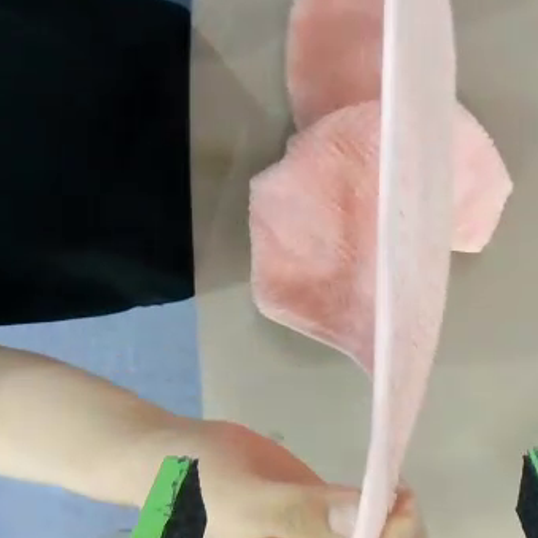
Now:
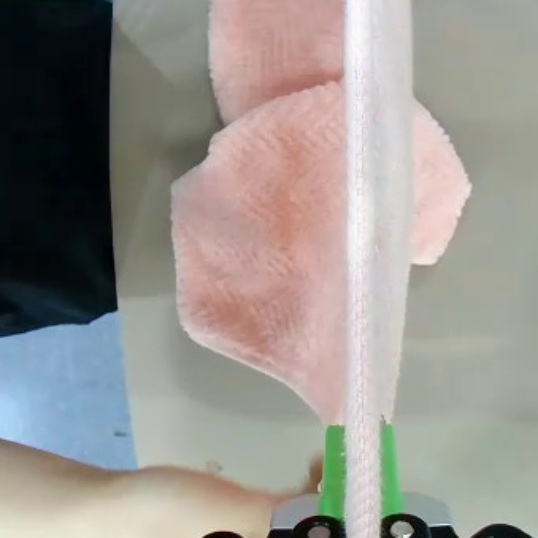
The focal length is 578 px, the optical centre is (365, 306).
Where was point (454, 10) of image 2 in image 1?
[497, 29]
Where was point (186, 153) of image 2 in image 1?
[263, 152]
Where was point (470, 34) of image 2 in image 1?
[511, 50]
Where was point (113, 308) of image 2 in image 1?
[189, 294]
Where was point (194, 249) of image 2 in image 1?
[269, 235]
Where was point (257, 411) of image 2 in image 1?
[319, 385]
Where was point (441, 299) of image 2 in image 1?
[486, 284]
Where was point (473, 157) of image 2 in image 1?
[514, 159]
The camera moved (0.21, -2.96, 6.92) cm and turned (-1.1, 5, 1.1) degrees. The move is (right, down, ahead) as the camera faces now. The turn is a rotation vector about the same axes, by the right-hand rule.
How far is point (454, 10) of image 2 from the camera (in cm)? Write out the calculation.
Match in image 1: (497, 29)
Lens distortion: too large to triangulate
Depth ≈ 48.3 cm
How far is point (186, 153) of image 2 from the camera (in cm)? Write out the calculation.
Match in image 1: (263, 152)
Lens distortion: too large to triangulate
Depth ≈ 55.6 cm
